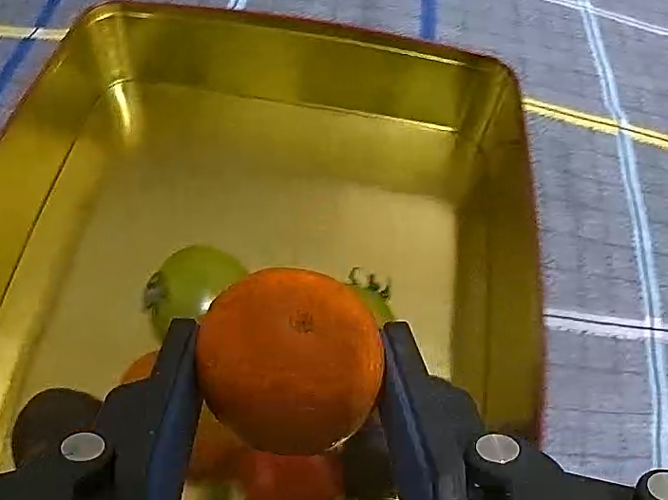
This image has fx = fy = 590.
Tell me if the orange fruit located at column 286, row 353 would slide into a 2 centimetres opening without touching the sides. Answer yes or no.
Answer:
No
